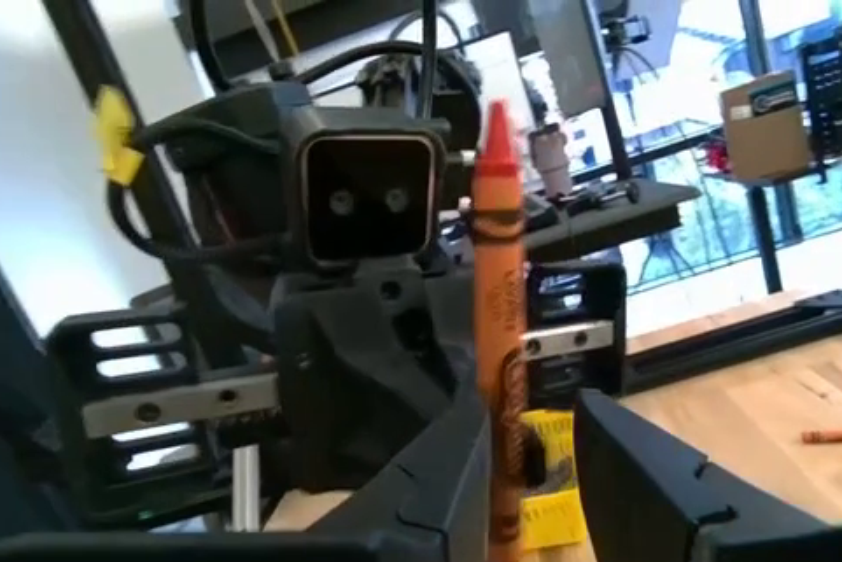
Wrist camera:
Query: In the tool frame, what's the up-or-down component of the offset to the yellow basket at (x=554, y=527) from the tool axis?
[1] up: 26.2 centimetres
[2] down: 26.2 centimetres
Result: [2] down: 26.2 centimetres
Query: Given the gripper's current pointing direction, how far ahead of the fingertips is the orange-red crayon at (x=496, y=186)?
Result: 0.5 centimetres
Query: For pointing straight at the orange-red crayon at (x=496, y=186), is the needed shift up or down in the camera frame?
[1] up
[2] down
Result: [1] up
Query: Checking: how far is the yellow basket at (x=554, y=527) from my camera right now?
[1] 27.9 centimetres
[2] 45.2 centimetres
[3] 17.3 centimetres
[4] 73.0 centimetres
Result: [2] 45.2 centimetres
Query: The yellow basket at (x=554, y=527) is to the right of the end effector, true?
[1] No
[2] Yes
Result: [2] Yes
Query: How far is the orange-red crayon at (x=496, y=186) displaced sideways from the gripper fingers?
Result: left: 0.9 centimetres
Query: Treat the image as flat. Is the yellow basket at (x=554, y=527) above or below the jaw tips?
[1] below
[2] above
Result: [1] below
